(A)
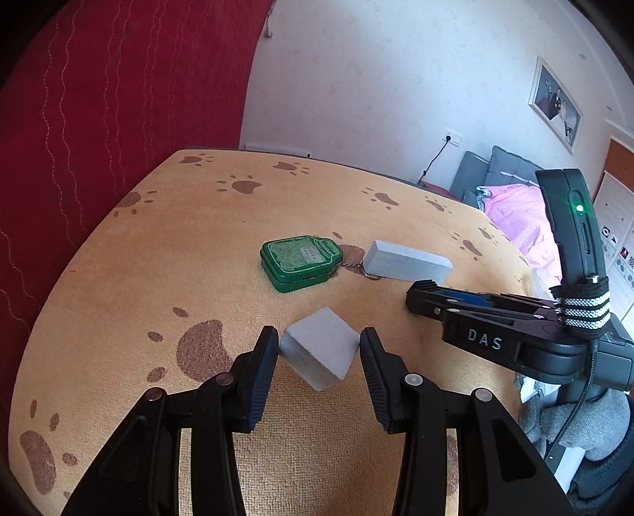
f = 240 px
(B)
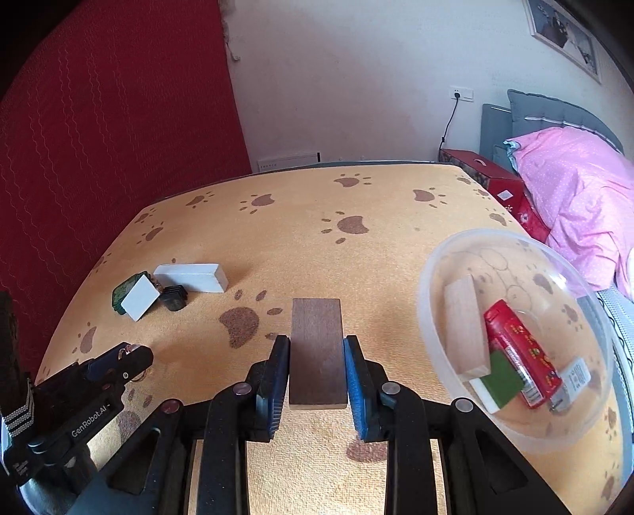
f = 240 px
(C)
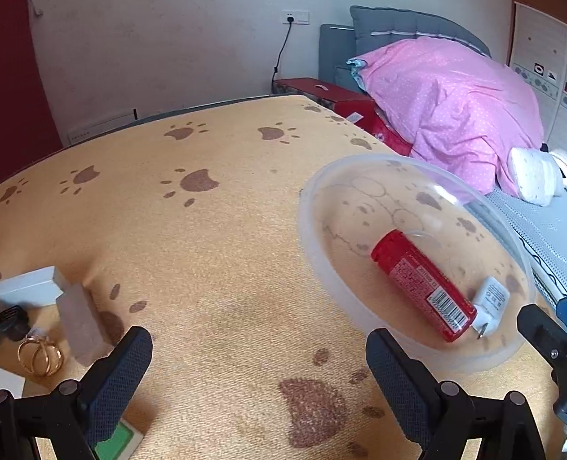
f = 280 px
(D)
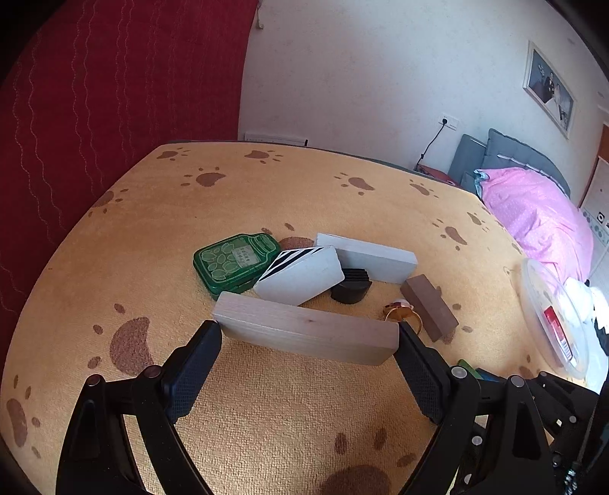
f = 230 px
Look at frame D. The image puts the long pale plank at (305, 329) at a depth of 10 cm.
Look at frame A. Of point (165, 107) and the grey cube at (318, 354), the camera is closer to the grey cube at (318, 354).
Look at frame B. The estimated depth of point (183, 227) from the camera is 36 cm.
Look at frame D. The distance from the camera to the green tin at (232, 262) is 16 cm.
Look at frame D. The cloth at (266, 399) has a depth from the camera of 12 cm.
